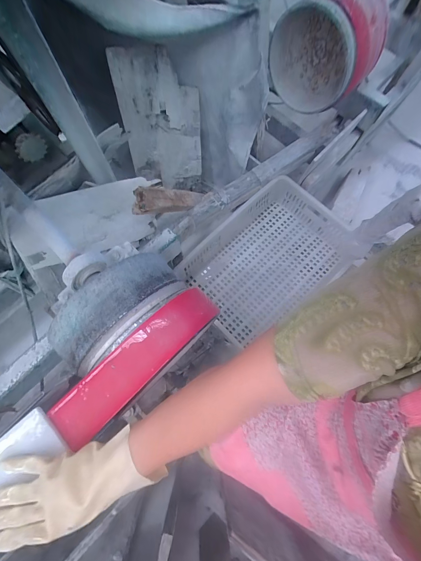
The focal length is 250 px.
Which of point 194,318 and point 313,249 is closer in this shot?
point 194,318

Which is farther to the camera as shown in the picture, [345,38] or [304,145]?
[304,145]

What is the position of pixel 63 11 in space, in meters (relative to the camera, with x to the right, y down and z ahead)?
(-0.416, -0.760, 0.714)

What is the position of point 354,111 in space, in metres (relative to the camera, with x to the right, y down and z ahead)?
(0.575, -0.677, 1.010)

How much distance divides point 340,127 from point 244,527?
143.5 cm

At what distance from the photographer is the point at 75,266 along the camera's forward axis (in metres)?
0.50

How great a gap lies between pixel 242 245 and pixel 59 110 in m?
0.71

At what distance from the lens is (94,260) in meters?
0.51

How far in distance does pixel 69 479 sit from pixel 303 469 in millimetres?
341

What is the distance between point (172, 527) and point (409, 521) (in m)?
1.10

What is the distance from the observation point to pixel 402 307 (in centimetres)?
17.0

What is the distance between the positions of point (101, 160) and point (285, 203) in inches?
29.57

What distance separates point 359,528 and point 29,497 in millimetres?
473

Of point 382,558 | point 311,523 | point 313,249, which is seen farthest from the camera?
point 313,249

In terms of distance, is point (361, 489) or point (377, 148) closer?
point (361, 489)

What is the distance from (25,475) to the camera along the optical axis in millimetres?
310

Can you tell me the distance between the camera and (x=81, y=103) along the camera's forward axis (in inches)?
42.84

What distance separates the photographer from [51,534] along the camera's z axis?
0.28 metres

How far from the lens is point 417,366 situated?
18.5cm

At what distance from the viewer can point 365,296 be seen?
18.6cm

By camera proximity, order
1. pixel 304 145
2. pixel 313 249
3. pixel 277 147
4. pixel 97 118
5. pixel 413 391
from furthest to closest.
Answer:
pixel 277 147 > pixel 97 118 > pixel 313 249 > pixel 304 145 > pixel 413 391

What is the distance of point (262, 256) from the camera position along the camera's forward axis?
103.1 centimetres

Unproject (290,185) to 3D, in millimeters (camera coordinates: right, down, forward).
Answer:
(316, -371, 991)
